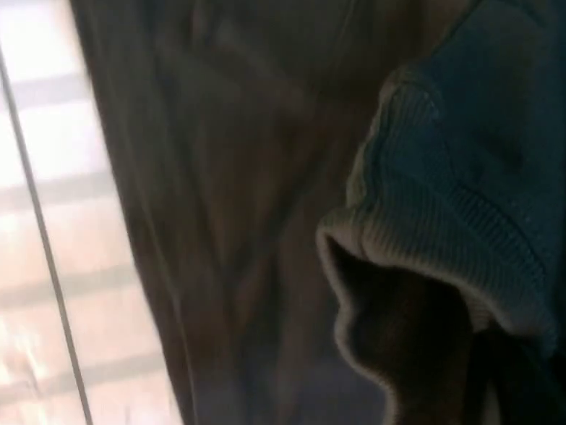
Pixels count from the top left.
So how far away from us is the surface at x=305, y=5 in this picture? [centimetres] That's 25.5 centimetres.
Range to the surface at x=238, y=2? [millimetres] About 250 millimetres.
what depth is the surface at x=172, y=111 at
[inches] It's 9.9 inches away.
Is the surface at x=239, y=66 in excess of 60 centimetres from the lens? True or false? False.
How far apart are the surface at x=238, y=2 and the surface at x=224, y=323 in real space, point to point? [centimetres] Just about 12.8 centimetres.
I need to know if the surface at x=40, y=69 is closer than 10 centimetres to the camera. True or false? False.
